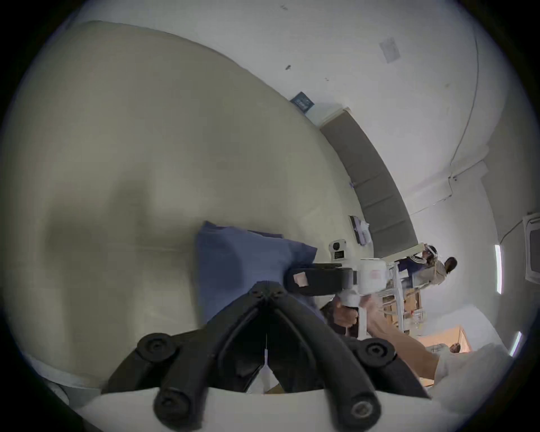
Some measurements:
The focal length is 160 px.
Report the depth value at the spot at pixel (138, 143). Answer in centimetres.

Looks like 15.2 centimetres.

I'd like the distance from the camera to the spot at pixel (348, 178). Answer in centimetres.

Estimated at 94.7 centimetres.

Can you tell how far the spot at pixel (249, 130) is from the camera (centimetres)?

36.7 centimetres from the camera.

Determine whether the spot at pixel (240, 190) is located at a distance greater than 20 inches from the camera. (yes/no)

No

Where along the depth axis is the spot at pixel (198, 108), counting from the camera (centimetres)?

That's 26.1 centimetres.

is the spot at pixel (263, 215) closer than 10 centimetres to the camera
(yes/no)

No

